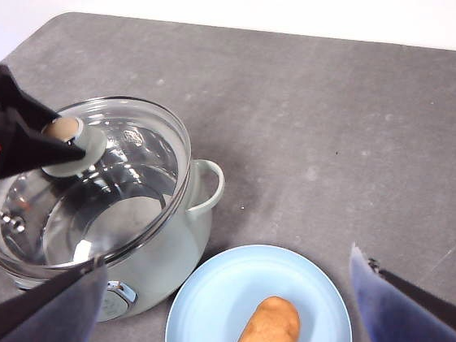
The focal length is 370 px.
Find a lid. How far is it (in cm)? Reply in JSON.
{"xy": [44, 222], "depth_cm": 47.0}
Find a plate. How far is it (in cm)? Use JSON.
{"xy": [214, 305], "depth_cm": 43.5}
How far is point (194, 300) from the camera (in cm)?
43.6
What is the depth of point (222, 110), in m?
0.635
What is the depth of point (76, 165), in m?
0.349
